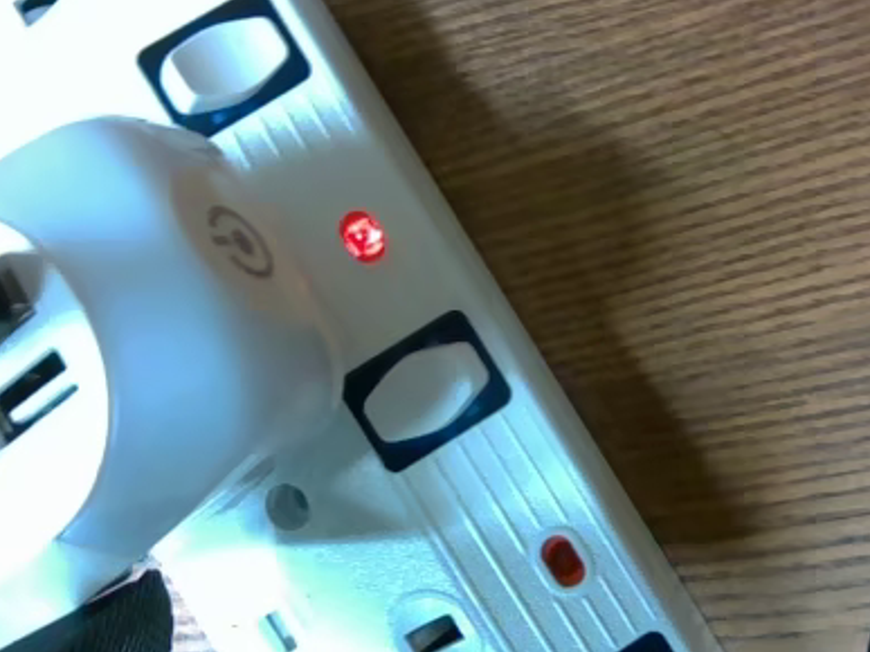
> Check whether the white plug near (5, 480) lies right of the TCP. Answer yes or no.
no
